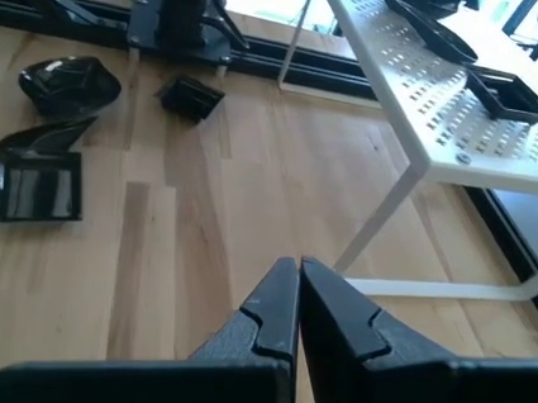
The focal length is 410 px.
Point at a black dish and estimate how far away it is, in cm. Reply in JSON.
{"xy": [70, 86], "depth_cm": 39.7}
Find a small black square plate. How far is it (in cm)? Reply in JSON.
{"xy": [36, 176], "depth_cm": 32.3}
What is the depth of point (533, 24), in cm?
331.0
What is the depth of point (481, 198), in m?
0.500
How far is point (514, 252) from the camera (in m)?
0.447
